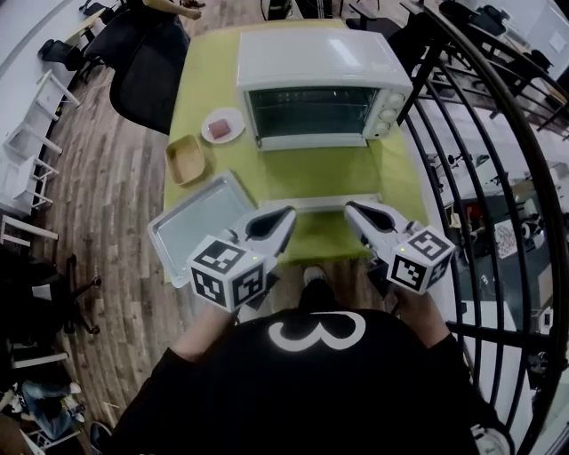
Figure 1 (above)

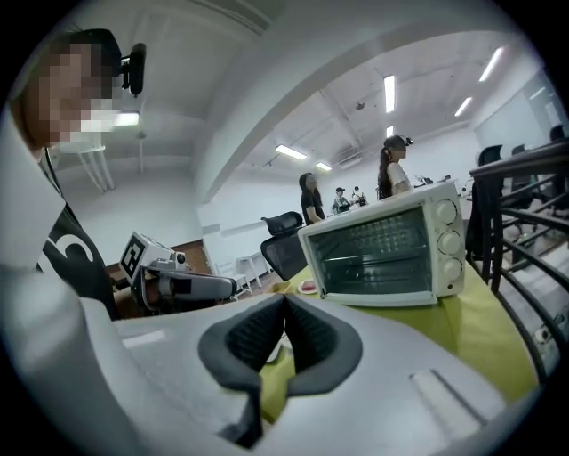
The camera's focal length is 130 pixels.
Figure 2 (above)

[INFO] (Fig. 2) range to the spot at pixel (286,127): 2.79 meters
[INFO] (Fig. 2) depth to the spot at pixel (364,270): 0.36 meters
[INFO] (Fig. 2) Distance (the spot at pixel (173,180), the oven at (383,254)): 3.45 meters
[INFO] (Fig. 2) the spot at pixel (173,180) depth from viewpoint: 2.25 meters
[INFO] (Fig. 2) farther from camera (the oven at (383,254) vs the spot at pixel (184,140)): the spot at pixel (184,140)
